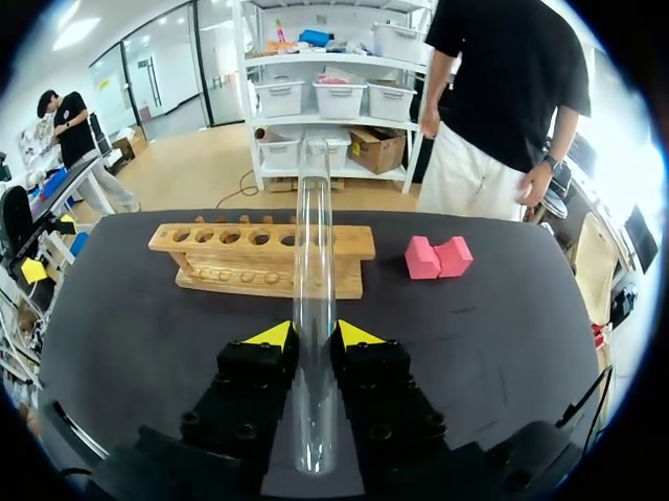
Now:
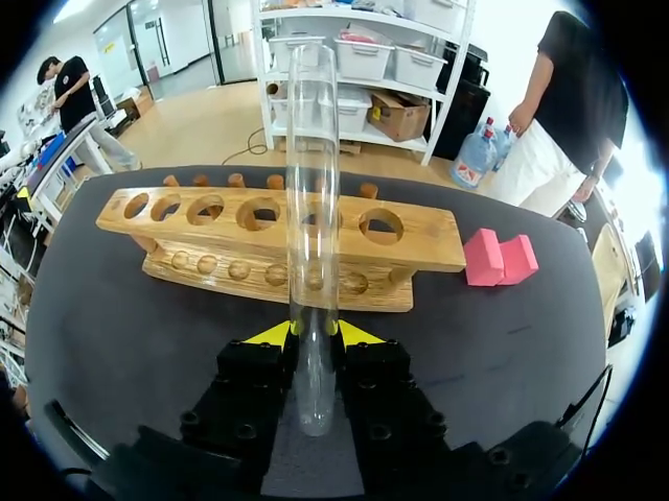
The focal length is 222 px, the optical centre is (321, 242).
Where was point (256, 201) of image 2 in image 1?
[259, 231]
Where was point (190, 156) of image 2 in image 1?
[186, 197]
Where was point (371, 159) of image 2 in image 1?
[354, 193]
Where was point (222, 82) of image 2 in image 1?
[211, 124]
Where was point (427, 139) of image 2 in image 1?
[405, 168]
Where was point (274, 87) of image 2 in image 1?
[261, 131]
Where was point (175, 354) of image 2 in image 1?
[201, 337]
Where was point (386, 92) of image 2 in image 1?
[363, 128]
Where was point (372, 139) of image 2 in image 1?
[354, 174]
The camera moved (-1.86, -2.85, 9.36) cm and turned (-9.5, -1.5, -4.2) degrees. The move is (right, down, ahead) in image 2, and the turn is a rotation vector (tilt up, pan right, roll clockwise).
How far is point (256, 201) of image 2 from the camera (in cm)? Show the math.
Same point in image 1: (259, 231)
Lens distortion: small
Without the rotation = (259, 231) rotated by (9.5, 1.5, 4.2) degrees = (266, 189)
Parallax in y = 189 - 201 = -12 px
Pixels from centre = 189 - 242 = -53 px
Depth = (focal length * move down - pixels from centre * move ahead) / parallax = (222 * (-2.85) - (-53) * 9.36) / (-12) = (-632.7 - (-496.08)) / (-12) = -136.62 / (-12) = 11.4 cm
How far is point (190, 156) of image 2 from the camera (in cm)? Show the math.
Same point in image 1: (186, 197)
Lens distortion: too large to triangulate
Depth: about 152.3 cm
